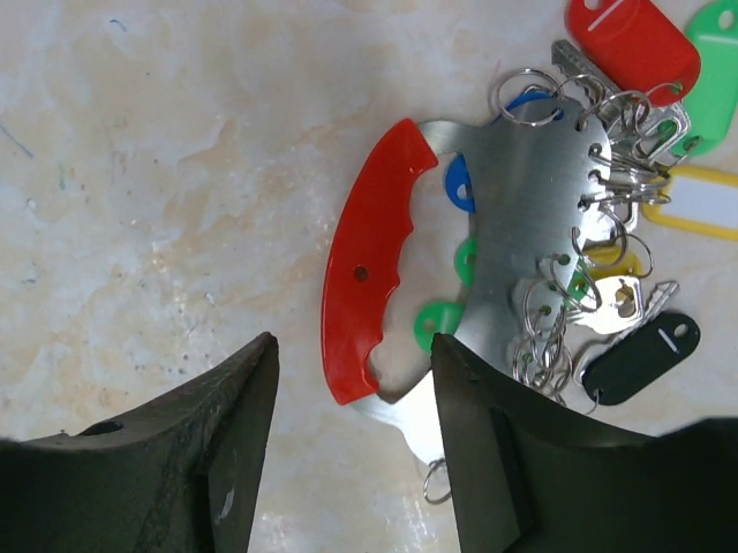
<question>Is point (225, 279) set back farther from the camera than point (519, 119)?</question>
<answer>Yep</answer>
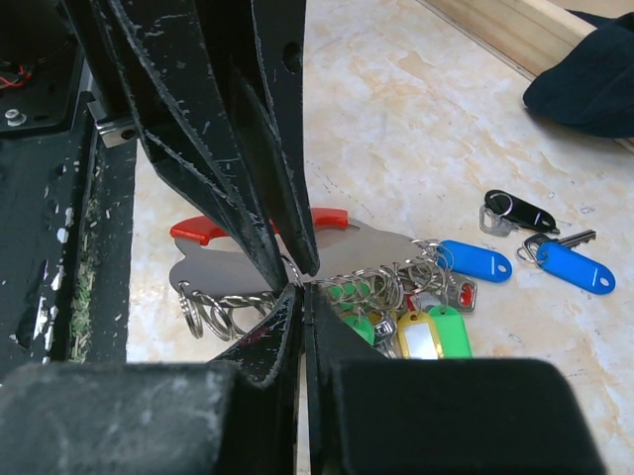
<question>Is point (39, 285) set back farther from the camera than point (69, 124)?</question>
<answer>Nope</answer>
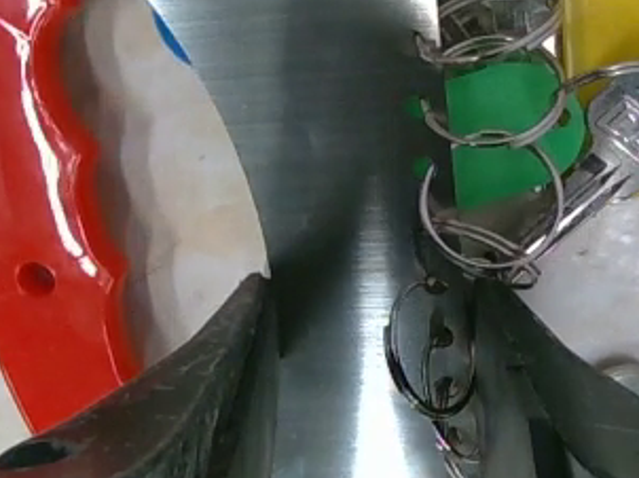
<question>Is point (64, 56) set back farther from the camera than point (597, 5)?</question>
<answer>Yep</answer>
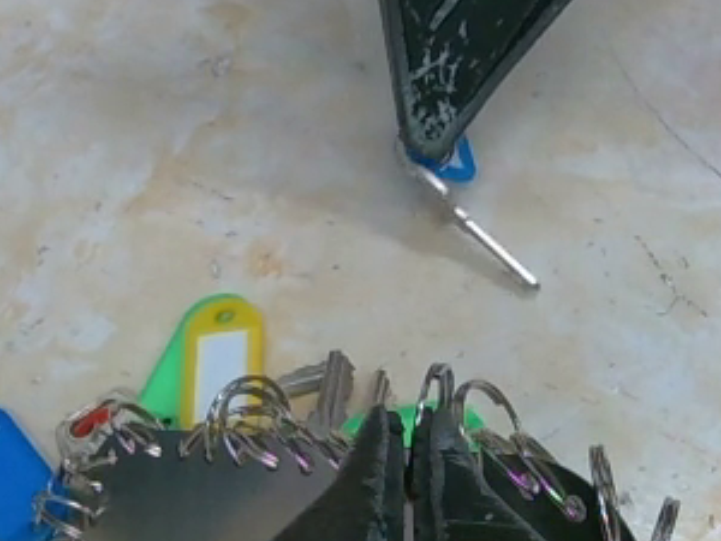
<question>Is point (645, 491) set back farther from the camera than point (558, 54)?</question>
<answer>Nope</answer>
